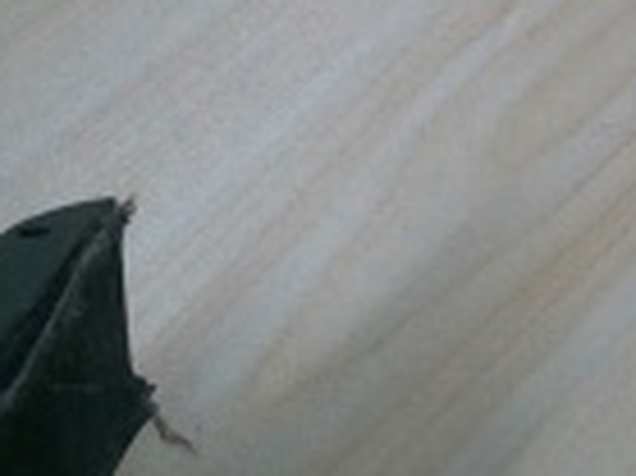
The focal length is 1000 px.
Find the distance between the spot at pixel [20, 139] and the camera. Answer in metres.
0.132 m
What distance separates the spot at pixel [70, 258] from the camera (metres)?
0.084 m
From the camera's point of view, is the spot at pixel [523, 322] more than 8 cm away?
yep
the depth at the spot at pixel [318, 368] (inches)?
5.0 in
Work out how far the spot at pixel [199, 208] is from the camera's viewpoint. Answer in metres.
0.133 m
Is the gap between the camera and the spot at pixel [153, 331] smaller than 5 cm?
nope
